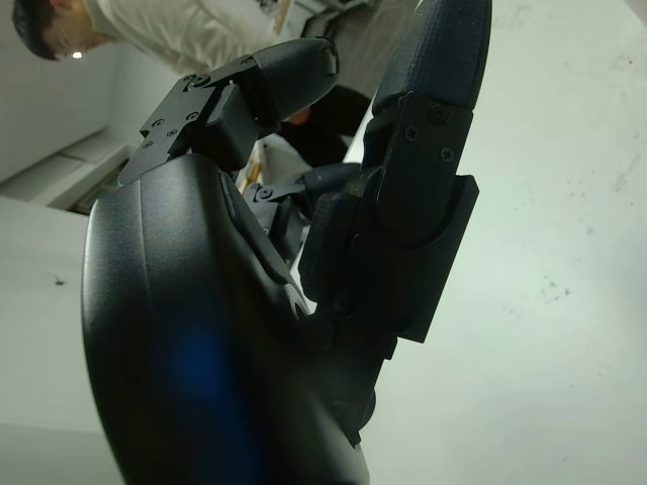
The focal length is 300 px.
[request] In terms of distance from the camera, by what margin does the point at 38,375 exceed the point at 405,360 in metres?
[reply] That's about 0.669 metres.
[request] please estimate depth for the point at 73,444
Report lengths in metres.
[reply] 0.785 metres, roughly.
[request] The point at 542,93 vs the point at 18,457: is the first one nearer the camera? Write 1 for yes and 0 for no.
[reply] 1
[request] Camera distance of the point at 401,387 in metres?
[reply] It's roughly 0.216 metres from the lens.
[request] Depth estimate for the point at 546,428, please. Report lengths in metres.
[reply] The point at 546,428 sits about 0.121 metres away.
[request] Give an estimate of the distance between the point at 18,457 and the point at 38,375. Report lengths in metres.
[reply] Close to 0.247 metres.
